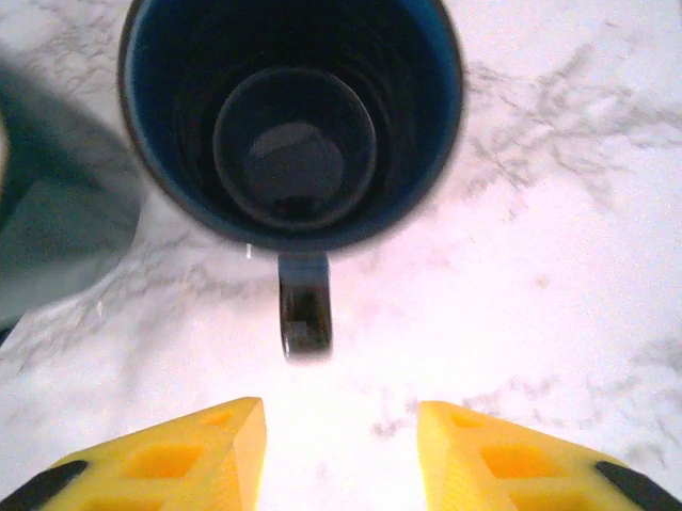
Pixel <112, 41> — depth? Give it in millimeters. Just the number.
181

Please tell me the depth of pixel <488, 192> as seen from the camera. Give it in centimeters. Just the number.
20.4

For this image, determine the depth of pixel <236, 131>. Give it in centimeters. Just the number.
18.3

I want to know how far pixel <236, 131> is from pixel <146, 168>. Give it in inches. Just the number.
3.3

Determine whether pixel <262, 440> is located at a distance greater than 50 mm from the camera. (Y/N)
Y

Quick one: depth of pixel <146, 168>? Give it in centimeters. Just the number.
10.5

